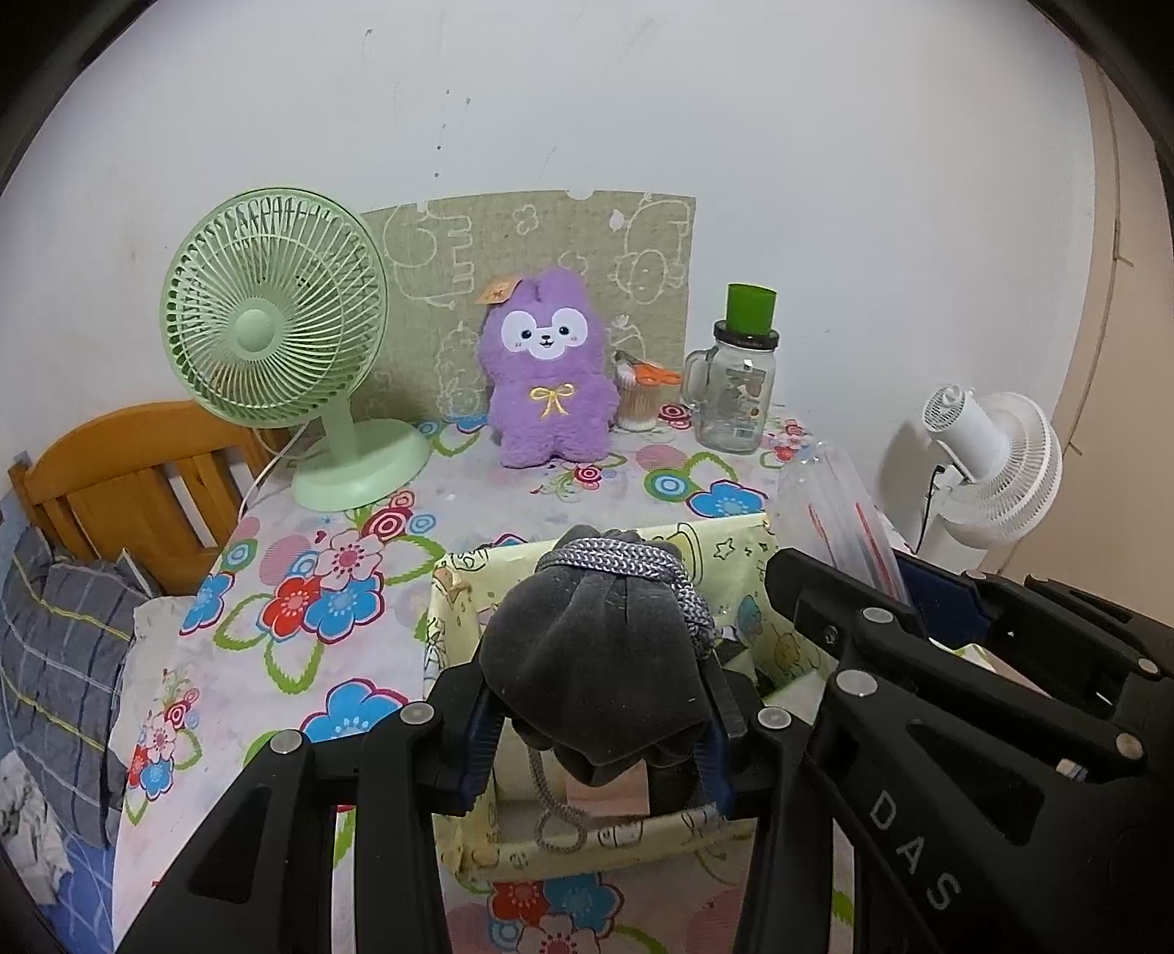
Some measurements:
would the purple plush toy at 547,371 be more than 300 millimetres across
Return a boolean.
false
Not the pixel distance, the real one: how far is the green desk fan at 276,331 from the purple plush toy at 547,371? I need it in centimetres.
approx. 26.1 centimetres
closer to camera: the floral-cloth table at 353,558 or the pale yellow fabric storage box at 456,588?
the pale yellow fabric storage box
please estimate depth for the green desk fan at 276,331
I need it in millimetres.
approx. 259 millimetres
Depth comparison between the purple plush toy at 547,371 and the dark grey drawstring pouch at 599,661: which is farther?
the purple plush toy
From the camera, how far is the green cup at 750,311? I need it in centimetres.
approx. 40.4 centimetres
